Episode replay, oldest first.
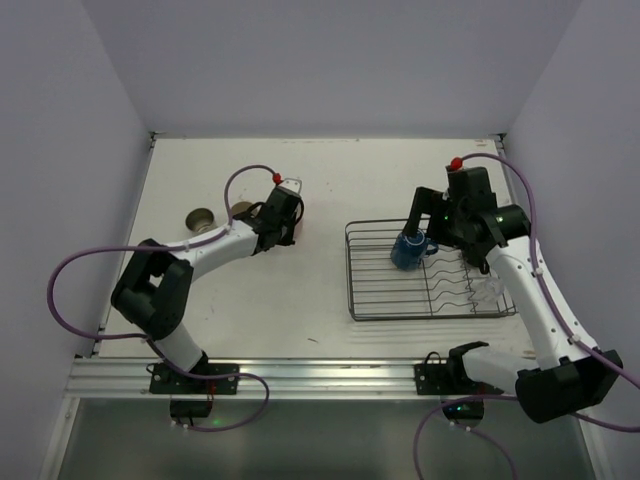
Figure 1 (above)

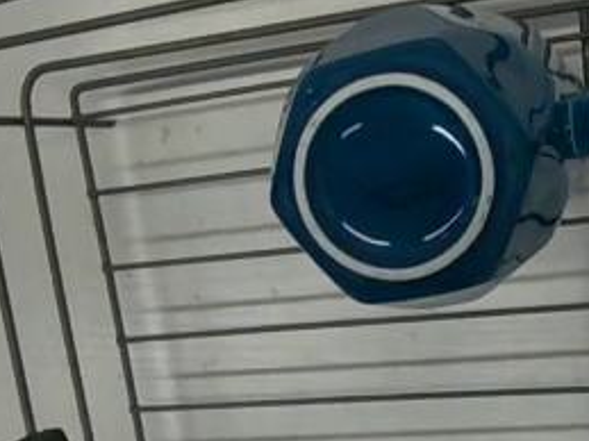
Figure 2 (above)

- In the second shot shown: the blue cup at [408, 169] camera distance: 200 millimeters
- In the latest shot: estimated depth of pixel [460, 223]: 198 millimeters
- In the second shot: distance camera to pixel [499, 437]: 342 millimeters
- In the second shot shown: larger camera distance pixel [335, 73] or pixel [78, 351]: Pixel [78, 351]
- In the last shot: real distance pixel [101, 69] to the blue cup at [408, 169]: 206 millimeters
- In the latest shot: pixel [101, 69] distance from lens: 372 millimeters
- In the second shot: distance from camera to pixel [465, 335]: 340 millimeters
